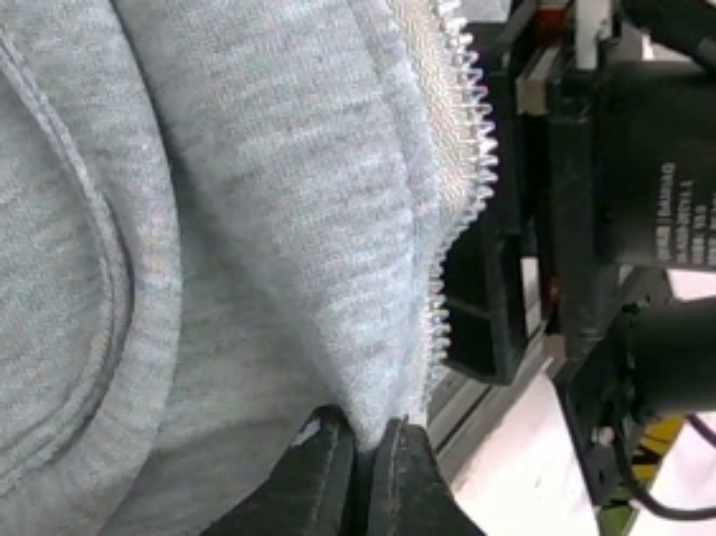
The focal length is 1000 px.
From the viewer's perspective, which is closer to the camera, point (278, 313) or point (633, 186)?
point (278, 313)

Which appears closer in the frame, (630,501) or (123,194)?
(123,194)

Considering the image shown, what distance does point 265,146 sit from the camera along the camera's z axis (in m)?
0.138

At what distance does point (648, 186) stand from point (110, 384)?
0.158m

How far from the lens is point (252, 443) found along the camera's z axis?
5.62 inches

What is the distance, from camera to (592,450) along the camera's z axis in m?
0.482

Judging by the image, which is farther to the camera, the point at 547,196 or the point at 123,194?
the point at 547,196

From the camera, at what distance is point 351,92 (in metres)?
0.142

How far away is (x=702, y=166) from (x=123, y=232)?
15.6 centimetres

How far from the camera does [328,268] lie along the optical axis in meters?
0.136

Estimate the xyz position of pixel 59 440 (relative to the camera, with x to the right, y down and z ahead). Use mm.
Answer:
(-41, 24, 138)

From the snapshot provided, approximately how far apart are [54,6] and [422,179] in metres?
0.057

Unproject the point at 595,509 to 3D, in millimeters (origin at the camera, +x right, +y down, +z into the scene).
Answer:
(119, 121, 488)

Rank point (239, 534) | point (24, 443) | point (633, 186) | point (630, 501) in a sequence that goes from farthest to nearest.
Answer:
point (630, 501) → point (633, 186) → point (24, 443) → point (239, 534)

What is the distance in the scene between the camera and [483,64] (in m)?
0.234

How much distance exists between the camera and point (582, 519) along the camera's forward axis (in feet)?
1.556

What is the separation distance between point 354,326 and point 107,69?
49 mm

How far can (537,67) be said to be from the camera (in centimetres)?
23.6

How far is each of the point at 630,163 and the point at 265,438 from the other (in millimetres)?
144

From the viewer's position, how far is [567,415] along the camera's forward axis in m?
0.472

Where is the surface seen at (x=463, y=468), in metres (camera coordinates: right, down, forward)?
(0.042, 0.080, 0.391)

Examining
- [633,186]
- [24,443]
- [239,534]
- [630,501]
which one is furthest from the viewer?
[630,501]

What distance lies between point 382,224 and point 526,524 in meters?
0.316
